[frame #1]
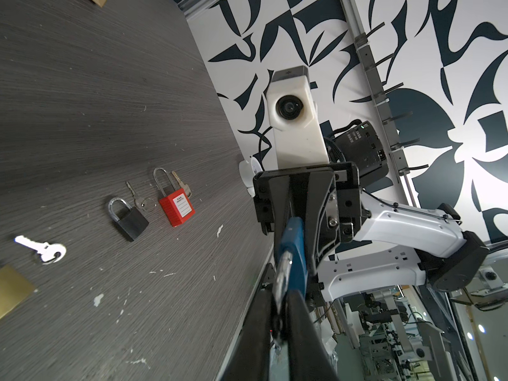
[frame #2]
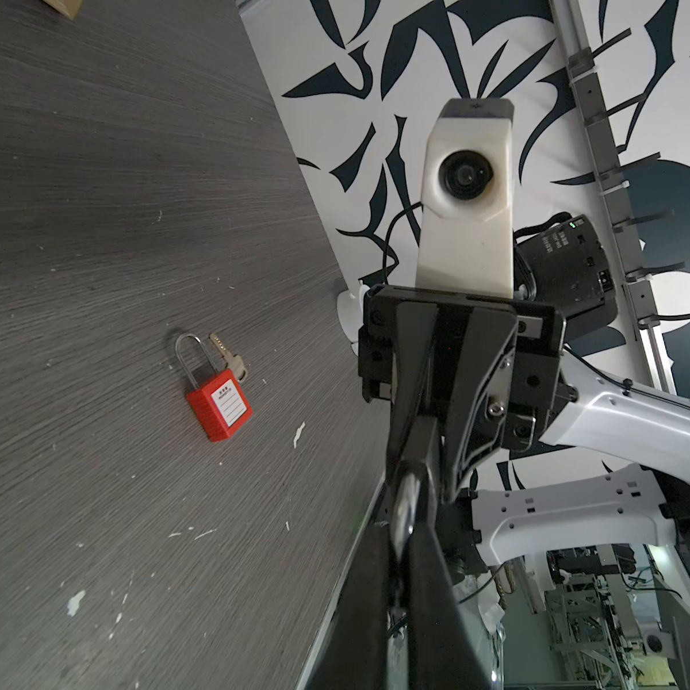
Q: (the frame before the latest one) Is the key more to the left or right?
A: left
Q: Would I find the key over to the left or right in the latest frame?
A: left
